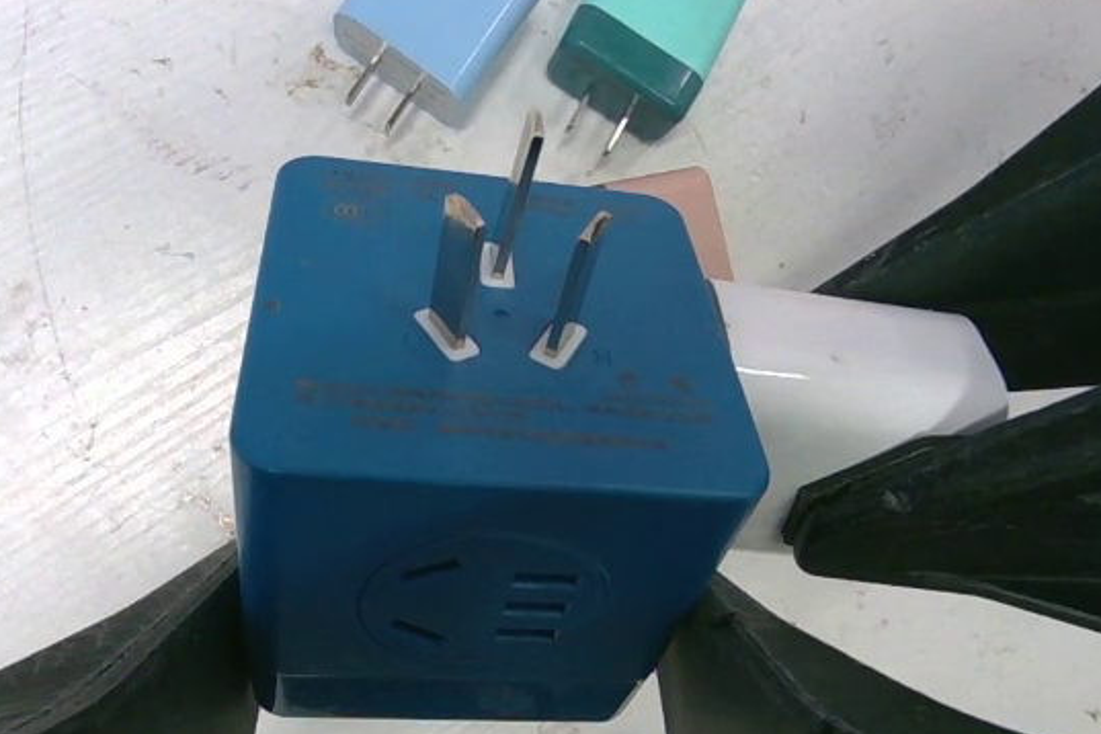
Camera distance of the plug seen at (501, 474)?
Roughly 9.3 cm.
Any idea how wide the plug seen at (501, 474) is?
Probably around 5.9 cm.
